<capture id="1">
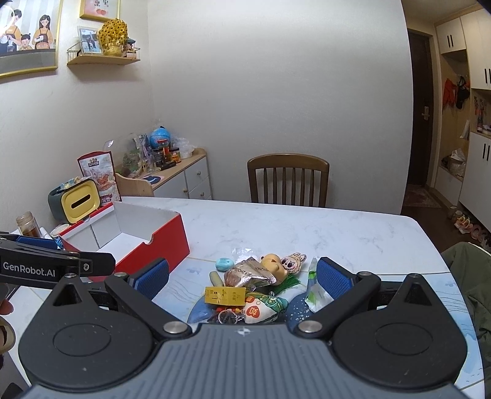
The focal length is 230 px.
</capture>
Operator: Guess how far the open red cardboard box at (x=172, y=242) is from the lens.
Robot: around 47.8 cm
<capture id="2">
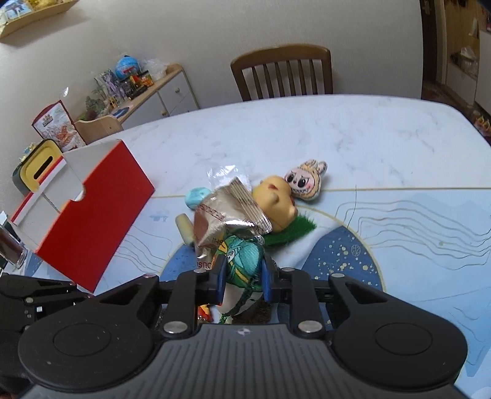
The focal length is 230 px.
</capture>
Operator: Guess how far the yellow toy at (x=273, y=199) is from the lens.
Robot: around 22.3 cm
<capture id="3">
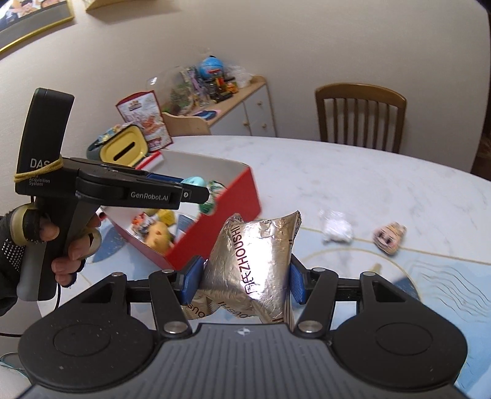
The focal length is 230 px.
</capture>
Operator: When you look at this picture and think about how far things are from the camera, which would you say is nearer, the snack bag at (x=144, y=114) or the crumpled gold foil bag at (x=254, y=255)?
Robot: the crumpled gold foil bag
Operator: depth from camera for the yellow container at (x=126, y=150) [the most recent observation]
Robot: around 68.2 cm
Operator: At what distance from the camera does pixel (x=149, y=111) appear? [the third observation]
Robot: around 70.1 cm
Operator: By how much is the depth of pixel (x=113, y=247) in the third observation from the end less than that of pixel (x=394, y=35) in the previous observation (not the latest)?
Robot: 10.3 cm
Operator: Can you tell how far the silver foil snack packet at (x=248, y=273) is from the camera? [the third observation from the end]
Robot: around 39.5 cm
